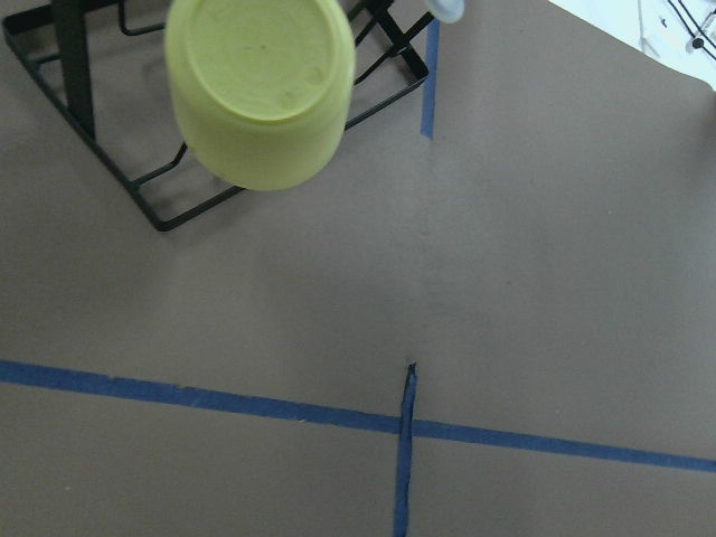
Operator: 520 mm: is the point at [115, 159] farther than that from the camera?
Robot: no
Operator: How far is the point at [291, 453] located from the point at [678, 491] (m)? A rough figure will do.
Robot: approximately 0.31 m
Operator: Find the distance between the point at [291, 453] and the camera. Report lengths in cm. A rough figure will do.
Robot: approximately 28 cm
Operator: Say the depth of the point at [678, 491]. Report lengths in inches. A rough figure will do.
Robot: approximately 16 in
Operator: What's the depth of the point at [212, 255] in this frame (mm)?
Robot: approximately 292 mm
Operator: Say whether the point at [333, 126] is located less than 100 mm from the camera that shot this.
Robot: no
